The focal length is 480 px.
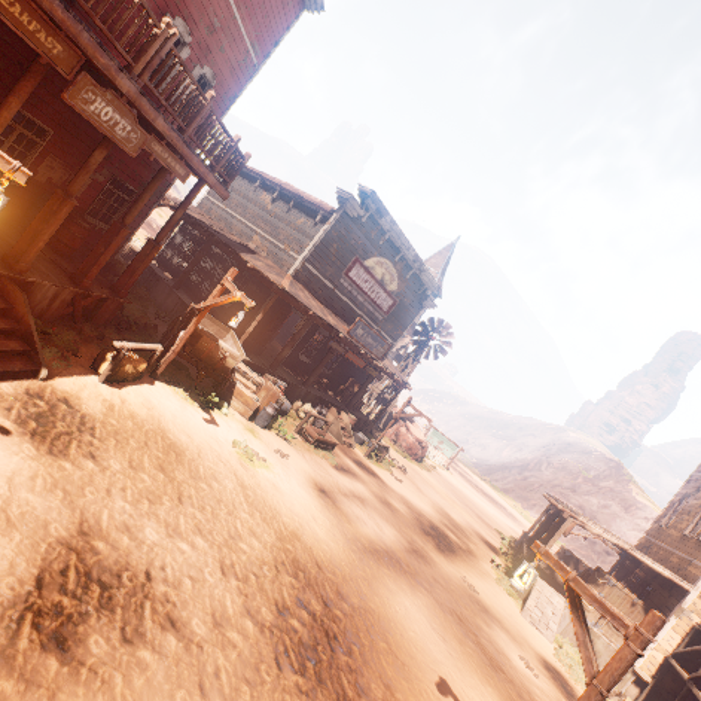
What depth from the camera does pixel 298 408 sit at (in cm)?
1926

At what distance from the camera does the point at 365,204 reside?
19017 millimetres

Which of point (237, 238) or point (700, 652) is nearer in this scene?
point (700, 652)

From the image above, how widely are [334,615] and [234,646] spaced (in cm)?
270

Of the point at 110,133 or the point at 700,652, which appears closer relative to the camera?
the point at 110,133

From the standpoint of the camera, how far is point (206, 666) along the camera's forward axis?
5.30 meters

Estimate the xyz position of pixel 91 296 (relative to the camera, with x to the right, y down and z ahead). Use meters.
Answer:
(-6.15, -1.28, 10.62)

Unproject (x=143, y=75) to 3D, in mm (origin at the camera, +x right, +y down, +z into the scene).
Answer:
(-3363, -4471, 7091)

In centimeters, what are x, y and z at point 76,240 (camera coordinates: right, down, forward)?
(-680, -273, 1097)

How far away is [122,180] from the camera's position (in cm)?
1292

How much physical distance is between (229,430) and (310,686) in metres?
6.81

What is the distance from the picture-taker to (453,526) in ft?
73.3

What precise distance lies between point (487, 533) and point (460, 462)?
37.7m

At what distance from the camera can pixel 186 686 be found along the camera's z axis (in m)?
4.90

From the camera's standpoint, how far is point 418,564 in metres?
13.8

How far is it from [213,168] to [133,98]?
12.4 ft

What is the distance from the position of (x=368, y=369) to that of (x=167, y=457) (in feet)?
47.0

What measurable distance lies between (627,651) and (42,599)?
261 inches

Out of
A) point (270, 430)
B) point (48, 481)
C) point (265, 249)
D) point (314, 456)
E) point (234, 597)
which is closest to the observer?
point (48, 481)

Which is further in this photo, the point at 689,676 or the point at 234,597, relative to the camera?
the point at 689,676

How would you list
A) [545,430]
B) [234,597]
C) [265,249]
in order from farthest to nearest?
[545,430], [265,249], [234,597]

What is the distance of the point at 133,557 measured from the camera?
19.1 ft

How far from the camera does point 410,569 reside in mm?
13022
